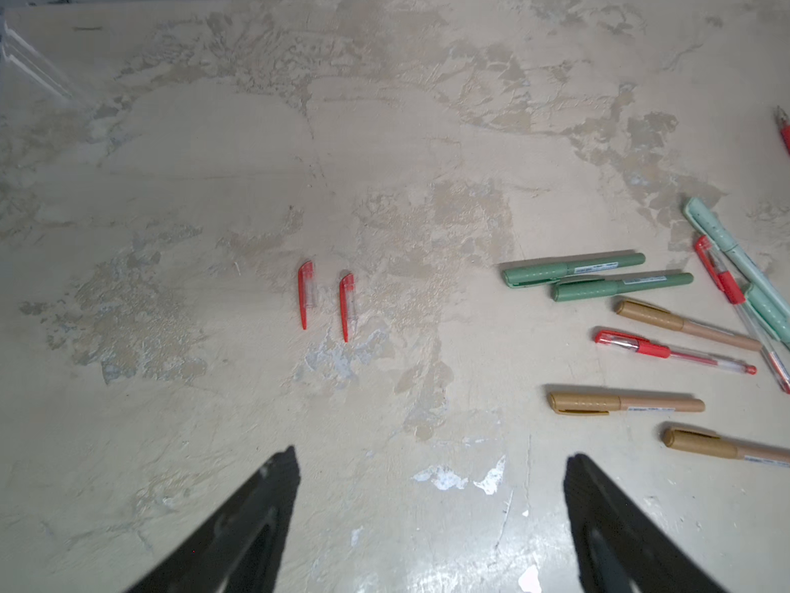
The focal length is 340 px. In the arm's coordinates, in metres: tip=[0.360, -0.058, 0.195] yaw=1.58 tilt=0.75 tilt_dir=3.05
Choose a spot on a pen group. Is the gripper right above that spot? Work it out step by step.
Pen group: at (764, 311)
Going straight down, the gripper lands at: (405, 416)
Error right in the image: about 0.329 m
Error up in the image: about 0.081 m
Image right, in the arm's axes = (cos(yaw), sin(yaw)) = (cos(1.58), sin(1.58)) = (-0.009, 1.000)
Image up, in the arm's axes = (-sin(yaw), cos(yaw)) = (-1.000, -0.009)
Move = error right * image right + error up * image up = 0.329 * (-0.009, 1.000) + 0.081 * (-1.000, -0.009) = (-0.084, 0.328) m
Goal = tip + move = (0.360, -0.058) + (-0.084, 0.328) = (0.276, 0.270) m
Length of the move = sqrt((-0.084)^2 + 0.328^2) = 0.339 m
Lined up (within 0.02 m)? 0.339 >= 0.02, so no
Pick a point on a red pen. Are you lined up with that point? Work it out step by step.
Red pen: at (609, 337)
Going straight down, the gripper lands at: (405, 416)
Error right in the image: about 0.174 m
Error up in the image: about 0.058 m
Image right, in the arm's axes = (cos(yaw), sin(yaw)) = (cos(1.58), sin(1.58)) = (-0.009, 1.000)
Image up, in the arm's axes = (-sin(yaw), cos(yaw)) = (-1.000, -0.009)
Move = error right * image right + error up * image up = 0.174 * (-0.009, 1.000) + 0.058 * (-1.000, -0.009) = (-0.060, 0.173) m
Goal = tip + move = (0.360, -0.058) + (-0.060, 0.173) = (0.300, 0.115) m
Length of the move = sqrt((-0.060)^2 + 0.173^2) = 0.183 m
Lined up (within 0.02 m)? 0.183 >= 0.02, so no
